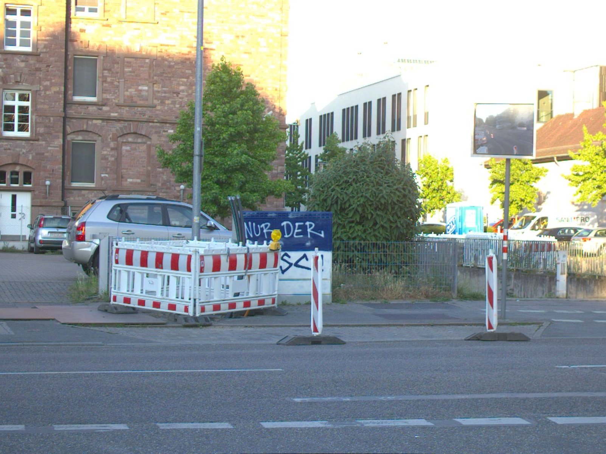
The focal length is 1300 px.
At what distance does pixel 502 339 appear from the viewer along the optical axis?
17.7 meters

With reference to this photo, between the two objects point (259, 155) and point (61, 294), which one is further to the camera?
point (259, 155)

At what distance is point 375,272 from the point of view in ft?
81.2

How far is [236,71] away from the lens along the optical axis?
174 ft

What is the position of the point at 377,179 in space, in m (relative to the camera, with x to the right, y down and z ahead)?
(1.47, -0.93, 25.44)

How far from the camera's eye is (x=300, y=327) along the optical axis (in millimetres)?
19130

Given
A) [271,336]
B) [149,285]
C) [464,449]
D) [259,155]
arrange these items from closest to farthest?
[464,449]
[271,336]
[149,285]
[259,155]

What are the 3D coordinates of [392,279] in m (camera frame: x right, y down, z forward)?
(1.70, 0.99, 24.50)

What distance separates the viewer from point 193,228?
25974 millimetres

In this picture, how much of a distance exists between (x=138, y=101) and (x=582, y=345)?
144 ft

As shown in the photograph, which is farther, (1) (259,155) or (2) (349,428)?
(1) (259,155)

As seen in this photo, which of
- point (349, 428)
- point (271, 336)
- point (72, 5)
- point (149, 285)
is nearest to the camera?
point (349, 428)

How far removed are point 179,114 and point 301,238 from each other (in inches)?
1479

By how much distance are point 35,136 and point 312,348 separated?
4305 centimetres

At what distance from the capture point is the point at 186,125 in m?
59.5

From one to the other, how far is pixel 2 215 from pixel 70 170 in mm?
8866

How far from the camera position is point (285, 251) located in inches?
809

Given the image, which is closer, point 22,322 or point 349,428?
point 349,428

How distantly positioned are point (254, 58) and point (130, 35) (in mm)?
5799

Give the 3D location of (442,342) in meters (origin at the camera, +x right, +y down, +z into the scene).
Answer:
(1.87, 1.54, 17.35)

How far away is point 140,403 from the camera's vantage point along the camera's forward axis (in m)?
10.1

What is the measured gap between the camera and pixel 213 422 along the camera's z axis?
9.09m

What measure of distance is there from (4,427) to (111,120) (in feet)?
167
